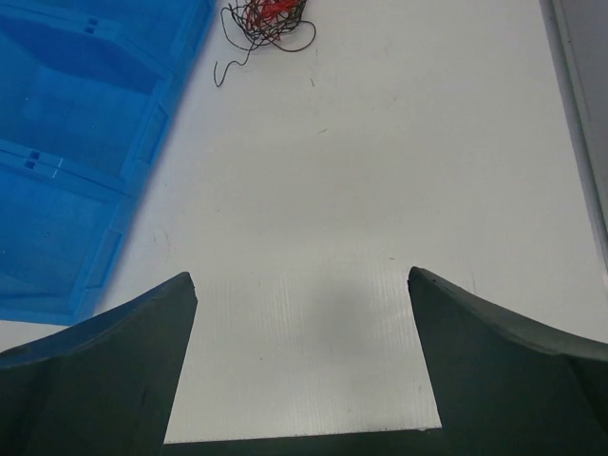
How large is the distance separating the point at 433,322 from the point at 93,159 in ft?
1.596

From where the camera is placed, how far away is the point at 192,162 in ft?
1.512

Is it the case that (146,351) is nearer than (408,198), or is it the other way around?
(146,351)

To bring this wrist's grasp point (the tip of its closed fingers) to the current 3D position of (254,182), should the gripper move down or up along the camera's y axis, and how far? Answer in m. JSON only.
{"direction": "up", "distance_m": 0.078}

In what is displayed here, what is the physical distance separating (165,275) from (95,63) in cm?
26.5

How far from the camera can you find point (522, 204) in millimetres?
415

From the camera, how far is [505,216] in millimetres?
415

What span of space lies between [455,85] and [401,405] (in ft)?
1.231

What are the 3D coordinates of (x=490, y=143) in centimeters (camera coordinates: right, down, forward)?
(21.6, -10.4, 43.0)

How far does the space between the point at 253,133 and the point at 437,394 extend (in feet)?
1.304

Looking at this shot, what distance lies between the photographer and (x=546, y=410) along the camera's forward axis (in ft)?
0.216

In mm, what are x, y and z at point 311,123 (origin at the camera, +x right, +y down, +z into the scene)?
(7, -135, 455)

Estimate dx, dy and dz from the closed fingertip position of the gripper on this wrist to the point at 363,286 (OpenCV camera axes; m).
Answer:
(0.067, 0.043, 0.268)

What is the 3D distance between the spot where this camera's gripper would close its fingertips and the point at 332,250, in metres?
0.280

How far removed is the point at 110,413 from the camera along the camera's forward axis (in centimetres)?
8.4

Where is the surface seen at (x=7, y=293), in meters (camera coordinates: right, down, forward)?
(-0.314, 0.063, 0.387)

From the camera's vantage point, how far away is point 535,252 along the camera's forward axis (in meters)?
0.406

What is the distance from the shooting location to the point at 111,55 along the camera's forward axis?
0.402m

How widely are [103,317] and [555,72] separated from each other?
53.2 cm

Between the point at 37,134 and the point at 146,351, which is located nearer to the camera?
the point at 146,351

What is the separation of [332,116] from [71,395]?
0.428m

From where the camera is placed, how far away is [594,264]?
39.8cm

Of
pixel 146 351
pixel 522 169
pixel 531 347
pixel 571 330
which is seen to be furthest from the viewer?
pixel 522 169

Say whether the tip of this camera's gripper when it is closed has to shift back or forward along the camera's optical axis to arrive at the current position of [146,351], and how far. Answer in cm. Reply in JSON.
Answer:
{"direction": "back", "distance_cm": 4.7}

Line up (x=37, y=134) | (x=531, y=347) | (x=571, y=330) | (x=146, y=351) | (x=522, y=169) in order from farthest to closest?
(x=37, y=134) > (x=522, y=169) > (x=571, y=330) > (x=146, y=351) > (x=531, y=347)

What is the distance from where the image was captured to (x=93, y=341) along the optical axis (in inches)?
3.17

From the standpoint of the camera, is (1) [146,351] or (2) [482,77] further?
(2) [482,77]
